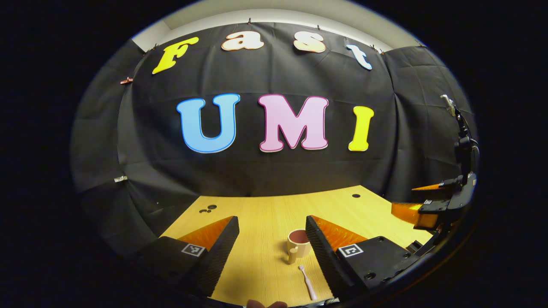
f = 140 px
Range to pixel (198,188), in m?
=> Maybe 0.668 m.
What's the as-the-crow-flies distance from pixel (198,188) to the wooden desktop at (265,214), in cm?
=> Around 40.8 cm, point to point.
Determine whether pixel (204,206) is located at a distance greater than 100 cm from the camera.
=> No.
